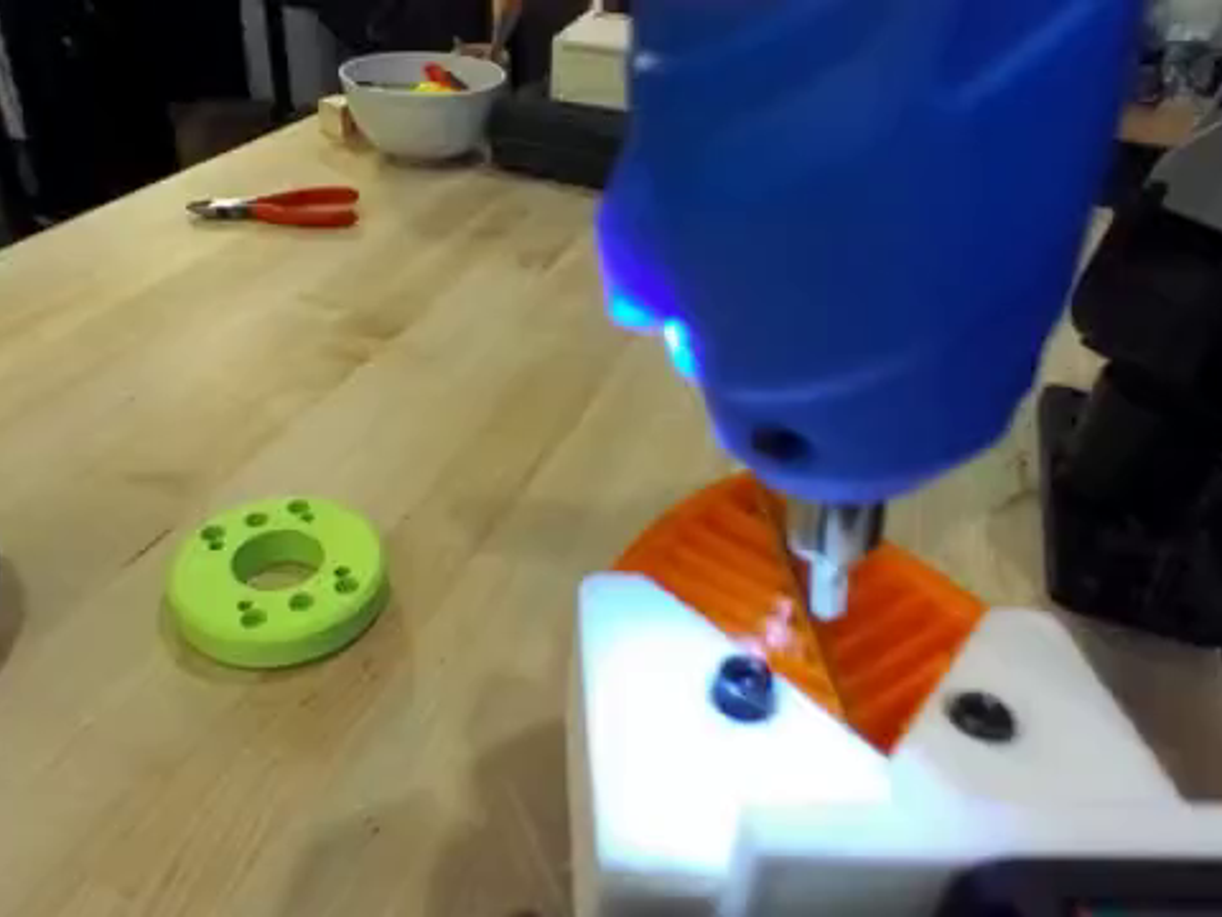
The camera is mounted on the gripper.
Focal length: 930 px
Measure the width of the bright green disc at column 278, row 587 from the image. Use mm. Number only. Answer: 84
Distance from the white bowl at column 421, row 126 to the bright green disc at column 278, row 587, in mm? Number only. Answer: 539
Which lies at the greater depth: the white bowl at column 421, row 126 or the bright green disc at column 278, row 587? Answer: white bowl
